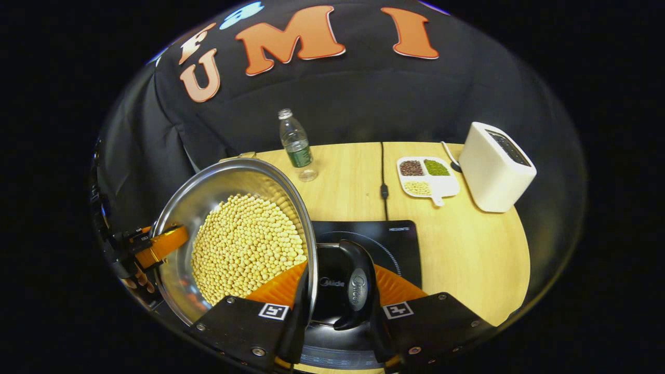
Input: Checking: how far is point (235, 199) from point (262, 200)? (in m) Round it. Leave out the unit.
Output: 0.05
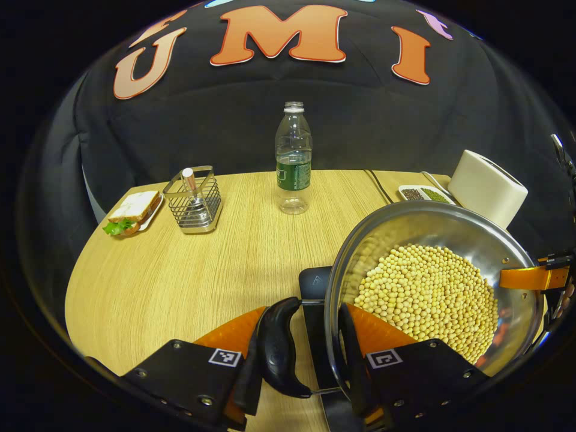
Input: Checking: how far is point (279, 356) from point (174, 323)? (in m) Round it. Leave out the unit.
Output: 0.18
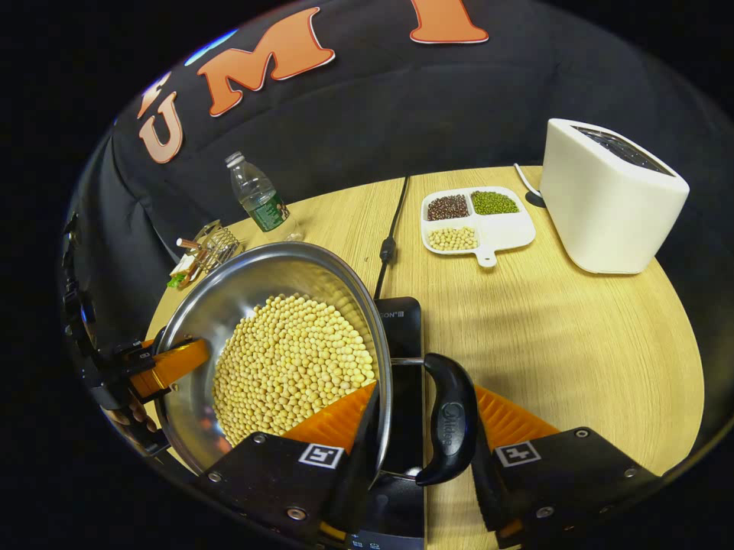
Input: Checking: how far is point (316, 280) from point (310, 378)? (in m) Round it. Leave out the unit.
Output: 0.09
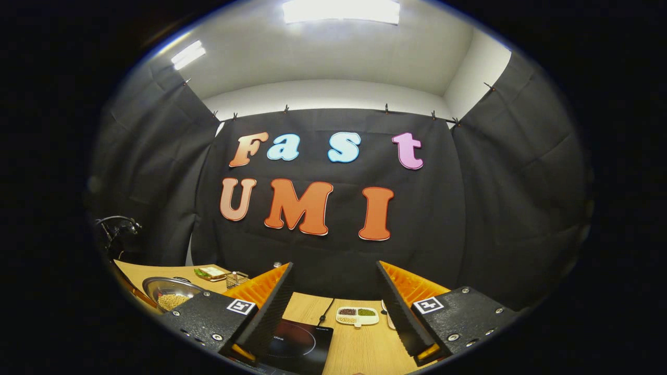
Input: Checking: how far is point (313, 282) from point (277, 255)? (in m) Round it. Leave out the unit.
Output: 0.23
